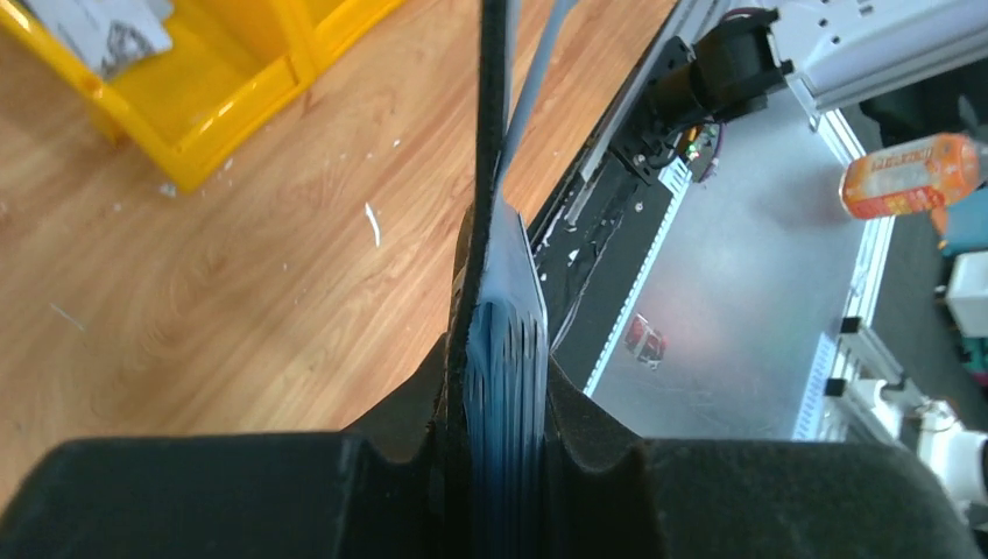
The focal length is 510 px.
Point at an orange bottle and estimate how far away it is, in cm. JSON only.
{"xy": [917, 175], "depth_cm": 71.1}
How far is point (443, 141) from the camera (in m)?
0.432
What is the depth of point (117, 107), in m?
0.249
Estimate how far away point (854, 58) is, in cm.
72.1
